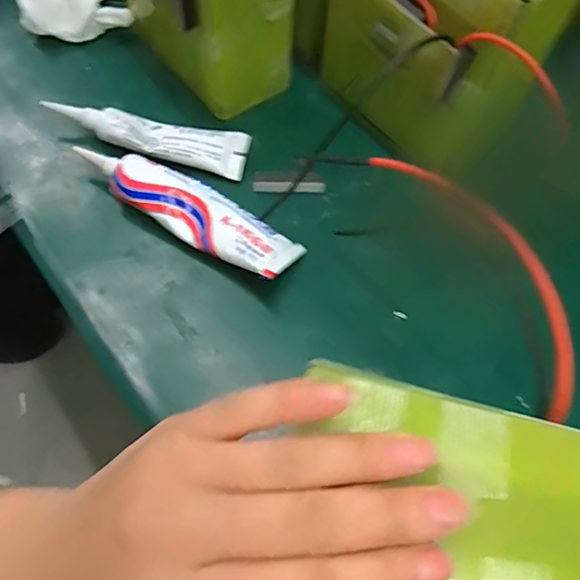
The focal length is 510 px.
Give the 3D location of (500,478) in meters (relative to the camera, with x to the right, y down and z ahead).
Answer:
(0.064, 0.058, 0.155)

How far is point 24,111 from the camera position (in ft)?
1.34

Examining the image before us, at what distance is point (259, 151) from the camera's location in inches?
15.41

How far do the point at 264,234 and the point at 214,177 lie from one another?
0.241 feet

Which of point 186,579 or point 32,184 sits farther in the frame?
point 32,184

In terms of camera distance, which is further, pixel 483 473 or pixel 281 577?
pixel 483 473

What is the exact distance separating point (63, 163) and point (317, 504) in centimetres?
35.4

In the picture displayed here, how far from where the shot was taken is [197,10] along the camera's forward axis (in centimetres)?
33.9

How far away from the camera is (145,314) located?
327 millimetres

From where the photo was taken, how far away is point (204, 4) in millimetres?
337

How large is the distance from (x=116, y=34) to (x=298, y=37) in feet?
0.55

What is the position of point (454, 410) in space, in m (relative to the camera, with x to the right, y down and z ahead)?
(0.053, 0.039, 0.164)

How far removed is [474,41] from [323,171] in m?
0.14

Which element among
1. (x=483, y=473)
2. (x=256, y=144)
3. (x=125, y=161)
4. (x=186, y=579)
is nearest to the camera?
(x=186, y=579)

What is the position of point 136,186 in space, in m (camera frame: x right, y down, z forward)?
(-0.106, -0.072, 0.350)

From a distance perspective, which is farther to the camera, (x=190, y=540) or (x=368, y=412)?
(x=368, y=412)

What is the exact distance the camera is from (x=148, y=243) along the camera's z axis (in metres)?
0.36

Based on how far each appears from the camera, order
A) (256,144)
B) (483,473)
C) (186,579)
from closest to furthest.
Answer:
(186,579)
(483,473)
(256,144)

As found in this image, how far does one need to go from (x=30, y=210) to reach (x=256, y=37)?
0.21 metres

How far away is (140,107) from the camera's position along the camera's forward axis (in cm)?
44.4

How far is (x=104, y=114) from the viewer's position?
0.38m

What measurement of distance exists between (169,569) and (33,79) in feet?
1.43

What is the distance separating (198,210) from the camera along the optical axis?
341 mm
